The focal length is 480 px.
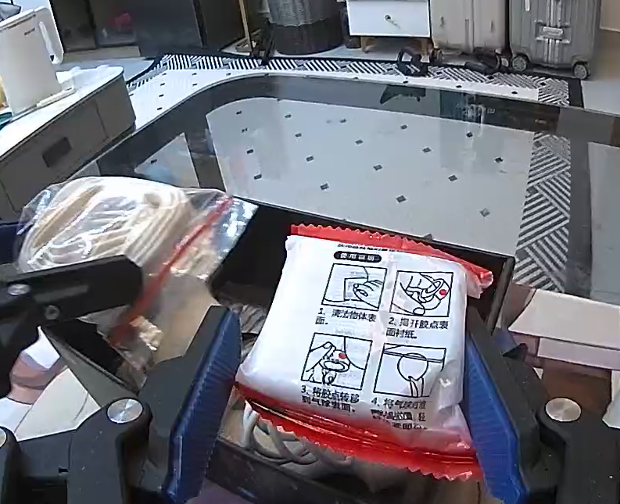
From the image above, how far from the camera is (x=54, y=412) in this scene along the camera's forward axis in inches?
9.54

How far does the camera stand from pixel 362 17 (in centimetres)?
176.5

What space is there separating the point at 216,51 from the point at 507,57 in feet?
4.49

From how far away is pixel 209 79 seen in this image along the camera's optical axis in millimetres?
1936

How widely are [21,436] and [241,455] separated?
175 millimetres

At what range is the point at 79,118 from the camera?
96.1 centimetres

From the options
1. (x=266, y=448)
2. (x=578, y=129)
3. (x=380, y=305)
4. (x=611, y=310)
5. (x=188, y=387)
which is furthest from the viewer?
(x=578, y=129)

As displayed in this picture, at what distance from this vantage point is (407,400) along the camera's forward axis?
0.10m

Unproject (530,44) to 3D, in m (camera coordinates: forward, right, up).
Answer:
(1.503, 0.804, 0.746)

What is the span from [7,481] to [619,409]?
24.7 centimetres

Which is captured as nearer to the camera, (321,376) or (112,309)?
(321,376)

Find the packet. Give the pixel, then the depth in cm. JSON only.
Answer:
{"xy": [371, 354], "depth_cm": 10.5}

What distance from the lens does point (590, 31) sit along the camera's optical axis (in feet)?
4.50

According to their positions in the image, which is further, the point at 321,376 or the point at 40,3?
the point at 40,3

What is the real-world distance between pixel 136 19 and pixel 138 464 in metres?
2.65

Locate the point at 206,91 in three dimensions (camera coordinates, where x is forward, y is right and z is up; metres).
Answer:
(0.598, -0.139, 0.209)

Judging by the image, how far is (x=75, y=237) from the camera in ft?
0.60

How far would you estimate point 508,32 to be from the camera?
155.7cm
